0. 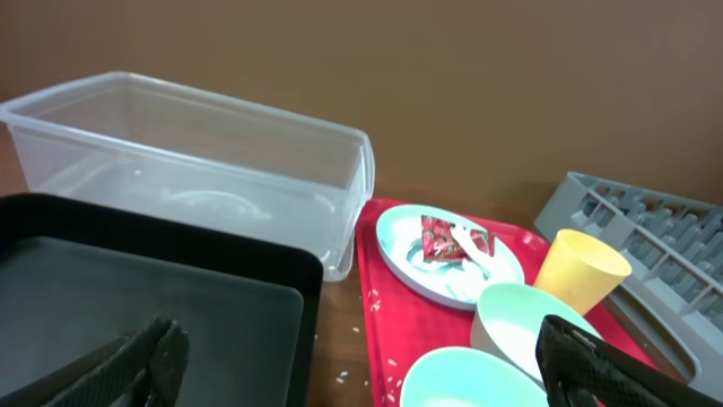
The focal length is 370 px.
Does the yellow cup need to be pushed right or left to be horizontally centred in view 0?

Left

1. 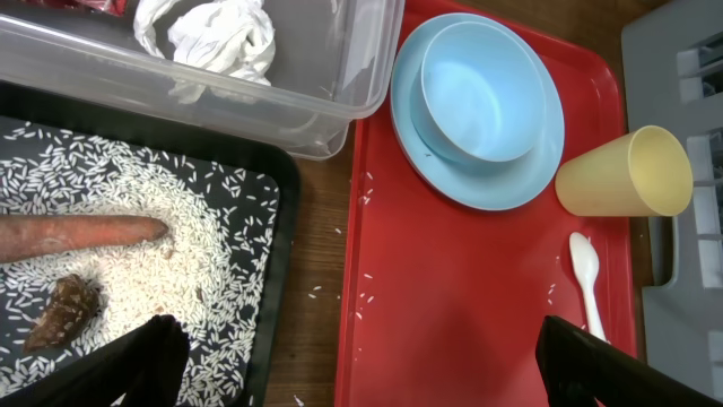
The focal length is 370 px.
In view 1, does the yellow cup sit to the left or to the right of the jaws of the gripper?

Right

